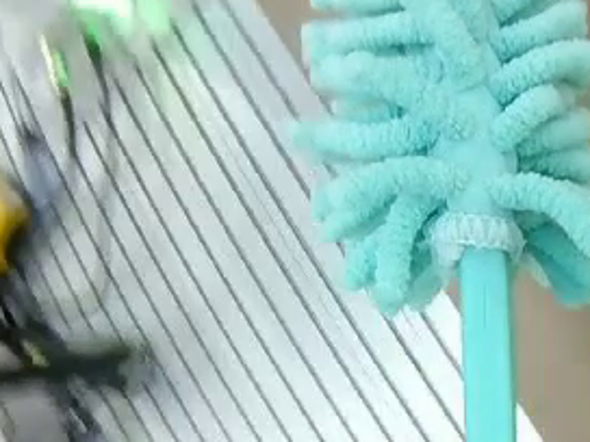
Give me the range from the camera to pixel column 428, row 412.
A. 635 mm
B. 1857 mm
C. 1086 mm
A. 635 mm

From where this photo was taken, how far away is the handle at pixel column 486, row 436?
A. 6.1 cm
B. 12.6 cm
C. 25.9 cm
B. 12.6 cm

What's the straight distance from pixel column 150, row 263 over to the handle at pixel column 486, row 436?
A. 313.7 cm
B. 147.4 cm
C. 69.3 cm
C. 69.3 cm

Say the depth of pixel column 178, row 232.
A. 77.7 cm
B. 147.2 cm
A. 77.7 cm

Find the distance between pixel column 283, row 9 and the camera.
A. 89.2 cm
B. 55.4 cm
B. 55.4 cm

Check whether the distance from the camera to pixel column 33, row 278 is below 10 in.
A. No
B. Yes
A. No

